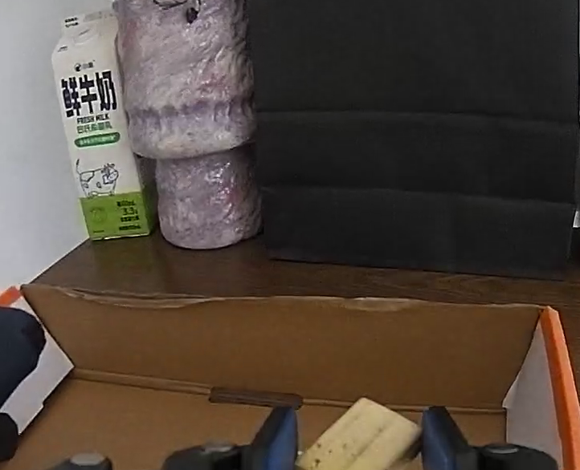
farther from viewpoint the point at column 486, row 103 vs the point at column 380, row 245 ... the point at column 380, row 245
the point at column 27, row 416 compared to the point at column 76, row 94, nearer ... the point at column 27, row 416
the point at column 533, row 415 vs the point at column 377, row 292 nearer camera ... the point at column 533, row 415
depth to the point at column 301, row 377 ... 34 centimeters
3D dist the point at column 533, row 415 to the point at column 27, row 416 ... 30 centimeters
